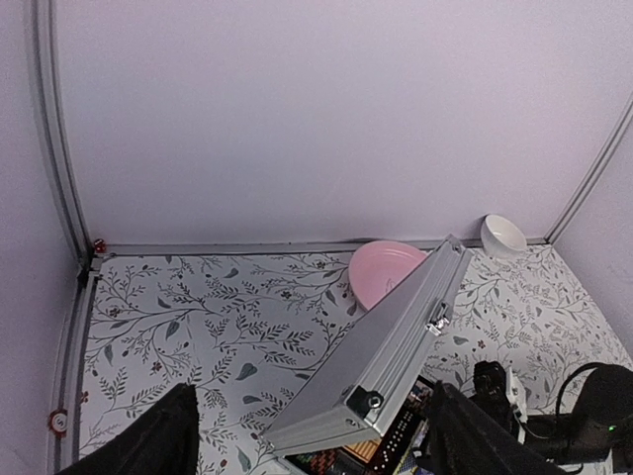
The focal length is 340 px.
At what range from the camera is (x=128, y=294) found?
44.0cm

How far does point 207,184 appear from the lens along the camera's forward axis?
0.487 meters

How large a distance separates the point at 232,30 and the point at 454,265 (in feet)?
1.164

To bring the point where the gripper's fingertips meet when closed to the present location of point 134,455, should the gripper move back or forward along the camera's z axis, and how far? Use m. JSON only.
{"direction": "back", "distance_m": 0.039}

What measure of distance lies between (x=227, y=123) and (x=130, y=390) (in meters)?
0.369

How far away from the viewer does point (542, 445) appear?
22.5 cm

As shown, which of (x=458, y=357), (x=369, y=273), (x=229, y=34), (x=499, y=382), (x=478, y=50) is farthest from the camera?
(x=369, y=273)

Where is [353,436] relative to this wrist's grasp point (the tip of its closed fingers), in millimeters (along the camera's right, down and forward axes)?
(24, 71, 83)

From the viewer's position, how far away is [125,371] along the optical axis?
35.7 cm

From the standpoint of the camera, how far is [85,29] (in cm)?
28.7

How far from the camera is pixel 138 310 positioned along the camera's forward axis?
427 millimetres

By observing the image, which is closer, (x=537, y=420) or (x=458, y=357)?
(x=537, y=420)

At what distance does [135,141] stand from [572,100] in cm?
81.6

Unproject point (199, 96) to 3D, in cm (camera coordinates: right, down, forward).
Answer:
(-14.6, -17.5, 39.4)

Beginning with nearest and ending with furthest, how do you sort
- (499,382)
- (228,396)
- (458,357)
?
(499,382) < (228,396) < (458,357)

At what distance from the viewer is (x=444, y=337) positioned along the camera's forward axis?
0.510 meters

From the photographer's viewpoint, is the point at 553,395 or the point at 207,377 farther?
the point at 553,395

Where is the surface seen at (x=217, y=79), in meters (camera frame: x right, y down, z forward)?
(-0.121, -0.193, 0.384)

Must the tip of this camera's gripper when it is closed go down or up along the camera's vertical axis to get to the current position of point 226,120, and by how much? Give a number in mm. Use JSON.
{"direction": "up", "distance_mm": 203}

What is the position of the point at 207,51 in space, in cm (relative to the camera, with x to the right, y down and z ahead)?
(-12.9, -22.0, 35.7)

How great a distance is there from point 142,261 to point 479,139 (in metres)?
0.619

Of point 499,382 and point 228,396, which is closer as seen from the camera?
point 499,382

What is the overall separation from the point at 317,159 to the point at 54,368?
0.506m

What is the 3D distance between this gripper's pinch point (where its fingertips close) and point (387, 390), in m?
0.104

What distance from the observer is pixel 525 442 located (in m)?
0.236

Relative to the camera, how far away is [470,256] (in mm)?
294

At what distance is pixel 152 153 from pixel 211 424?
1.187 feet
